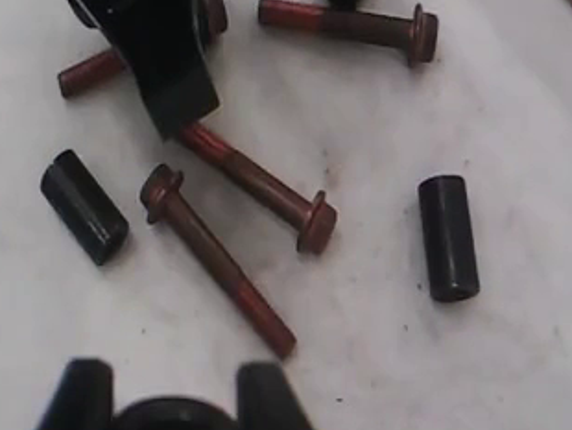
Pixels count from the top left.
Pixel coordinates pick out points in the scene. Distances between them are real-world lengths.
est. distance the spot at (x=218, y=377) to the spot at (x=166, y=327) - 0.02 m
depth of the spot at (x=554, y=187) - 0.31 m
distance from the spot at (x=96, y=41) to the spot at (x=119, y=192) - 0.06 m
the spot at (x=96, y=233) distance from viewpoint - 0.29 m
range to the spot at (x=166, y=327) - 0.30 m
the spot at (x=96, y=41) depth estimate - 0.33 m
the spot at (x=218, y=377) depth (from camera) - 0.30 m
